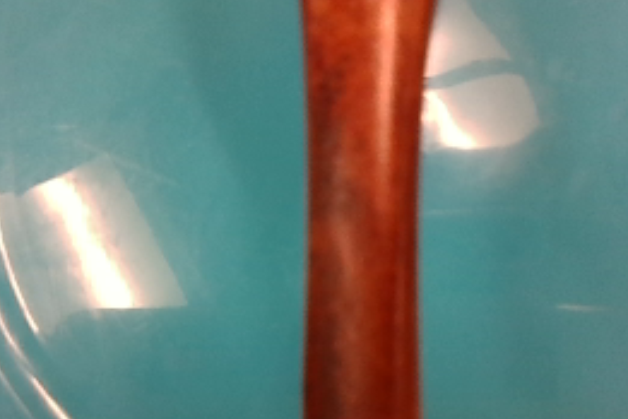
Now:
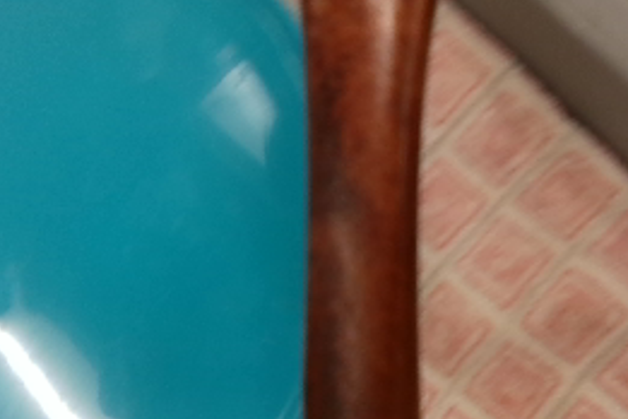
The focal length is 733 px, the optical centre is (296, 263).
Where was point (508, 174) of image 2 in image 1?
out of view
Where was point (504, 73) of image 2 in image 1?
out of view
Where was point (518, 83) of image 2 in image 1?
out of view
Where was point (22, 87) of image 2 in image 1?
out of view
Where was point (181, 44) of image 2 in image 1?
out of view
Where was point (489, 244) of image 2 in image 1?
out of view
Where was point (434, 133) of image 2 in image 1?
out of view
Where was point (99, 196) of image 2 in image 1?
[560, 91]
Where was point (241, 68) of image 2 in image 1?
out of view
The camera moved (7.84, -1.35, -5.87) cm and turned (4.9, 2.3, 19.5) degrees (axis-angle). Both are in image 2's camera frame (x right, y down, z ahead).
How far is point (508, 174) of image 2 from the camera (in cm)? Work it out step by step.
In image 1: out of view, so can't triangulate
Depth by eye: about 18.7 cm
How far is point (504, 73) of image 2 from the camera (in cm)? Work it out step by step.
In image 1: out of view, so can't triangulate
Depth by eye: about 18.5 cm
